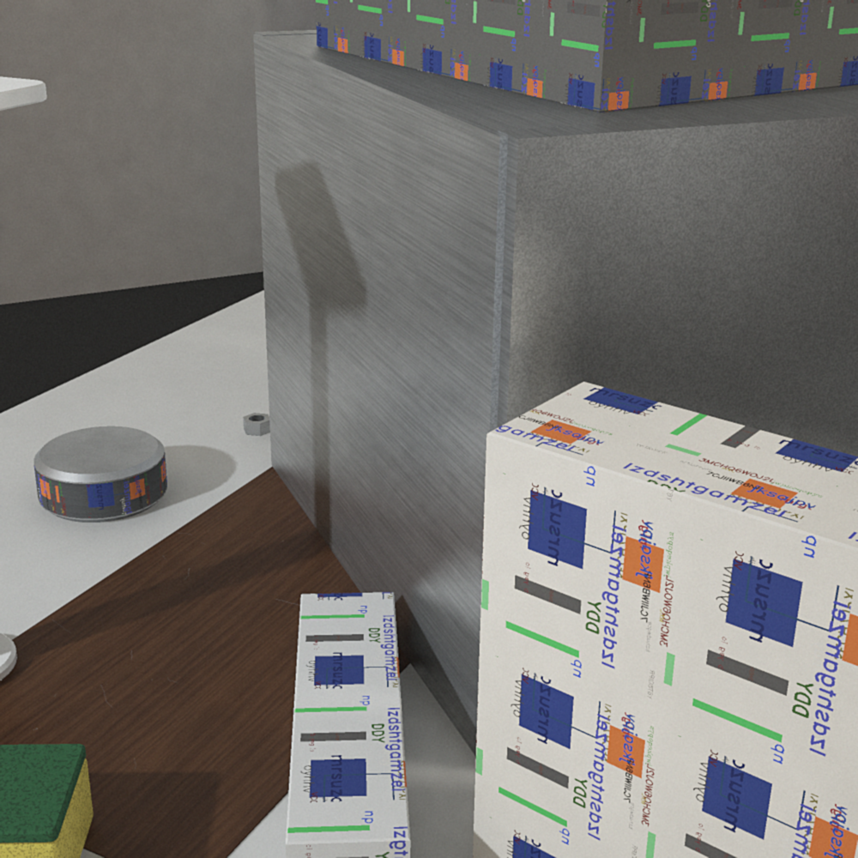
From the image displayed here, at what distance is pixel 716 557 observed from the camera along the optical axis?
0.41m

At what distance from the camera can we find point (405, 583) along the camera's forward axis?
66.5 centimetres

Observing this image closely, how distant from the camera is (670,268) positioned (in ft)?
1.73

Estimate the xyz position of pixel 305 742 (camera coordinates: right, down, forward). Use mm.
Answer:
(-54, 137, 551)

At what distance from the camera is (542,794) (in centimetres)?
49.5

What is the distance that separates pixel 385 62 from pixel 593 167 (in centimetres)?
21.6

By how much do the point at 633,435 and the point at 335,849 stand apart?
0.662ft

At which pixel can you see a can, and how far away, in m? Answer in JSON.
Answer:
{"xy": [100, 474], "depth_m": 0.807}

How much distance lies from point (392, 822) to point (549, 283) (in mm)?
225

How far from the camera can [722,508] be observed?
1.322 feet

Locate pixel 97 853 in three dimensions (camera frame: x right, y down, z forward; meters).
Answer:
(-0.143, 0.183, 0.542)

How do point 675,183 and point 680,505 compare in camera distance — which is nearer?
point 680,505

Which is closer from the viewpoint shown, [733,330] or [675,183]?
[675,183]

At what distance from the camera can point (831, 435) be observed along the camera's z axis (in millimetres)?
599

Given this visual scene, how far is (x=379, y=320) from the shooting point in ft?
2.11

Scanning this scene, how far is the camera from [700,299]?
539mm

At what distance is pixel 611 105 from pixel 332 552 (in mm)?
356

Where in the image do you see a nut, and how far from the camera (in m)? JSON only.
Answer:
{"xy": [256, 424], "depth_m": 0.946}

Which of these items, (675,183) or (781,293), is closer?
(675,183)
